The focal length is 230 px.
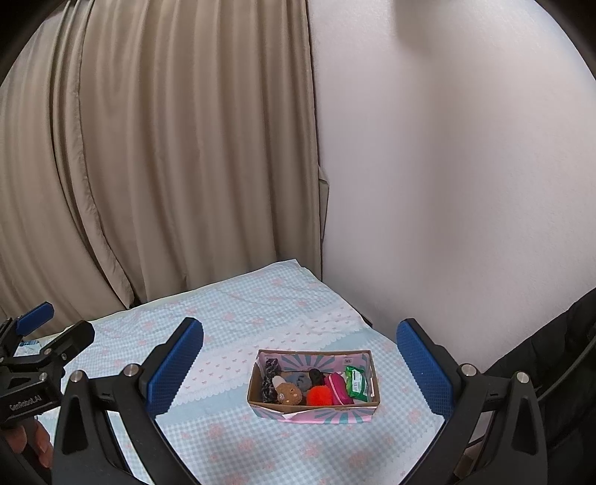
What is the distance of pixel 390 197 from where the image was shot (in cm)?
73.1

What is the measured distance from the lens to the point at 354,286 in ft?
3.456

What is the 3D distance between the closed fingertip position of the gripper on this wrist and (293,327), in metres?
0.693

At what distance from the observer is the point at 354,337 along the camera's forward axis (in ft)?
2.388

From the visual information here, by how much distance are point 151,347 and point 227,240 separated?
58.6 centimetres

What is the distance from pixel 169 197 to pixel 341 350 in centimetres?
90.3

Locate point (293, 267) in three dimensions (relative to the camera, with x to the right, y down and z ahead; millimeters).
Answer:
(-21, 56, 1076)

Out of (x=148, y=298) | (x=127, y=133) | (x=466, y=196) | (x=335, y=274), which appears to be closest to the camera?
(x=466, y=196)

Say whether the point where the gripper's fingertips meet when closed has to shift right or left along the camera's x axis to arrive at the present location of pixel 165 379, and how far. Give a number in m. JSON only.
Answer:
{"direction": "left", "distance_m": 0.053}

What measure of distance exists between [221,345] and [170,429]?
35.6 centimetres

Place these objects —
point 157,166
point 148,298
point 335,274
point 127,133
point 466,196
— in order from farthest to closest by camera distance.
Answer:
point 335,274 → point 148,298 → point 157,166 → point 127,133 → point 466,196

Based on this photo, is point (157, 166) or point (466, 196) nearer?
point (466, 196)

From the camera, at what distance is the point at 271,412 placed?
456 millimetres

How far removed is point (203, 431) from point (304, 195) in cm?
106.6

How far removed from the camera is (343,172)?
90.6 centimetres

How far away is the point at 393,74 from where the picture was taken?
51.4 centimetres

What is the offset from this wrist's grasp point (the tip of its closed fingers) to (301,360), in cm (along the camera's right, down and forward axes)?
(0.7, 25.5, 46.3)

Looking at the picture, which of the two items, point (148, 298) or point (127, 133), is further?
point (148, 298)

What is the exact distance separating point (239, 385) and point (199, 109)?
3.305ft

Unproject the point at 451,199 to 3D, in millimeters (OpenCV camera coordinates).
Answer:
(429, -156, 522)

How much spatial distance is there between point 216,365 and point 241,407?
0.180m

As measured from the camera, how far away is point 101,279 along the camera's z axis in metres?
0.752

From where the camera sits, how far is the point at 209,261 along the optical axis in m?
1.063

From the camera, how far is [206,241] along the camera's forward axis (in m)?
1.012

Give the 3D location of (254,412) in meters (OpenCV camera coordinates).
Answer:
(-0.113, 0.407, 0.488)

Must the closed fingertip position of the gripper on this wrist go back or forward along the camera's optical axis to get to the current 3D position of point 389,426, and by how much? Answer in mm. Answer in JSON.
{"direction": "forward", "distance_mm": 301}

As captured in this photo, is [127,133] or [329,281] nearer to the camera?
[127,133]
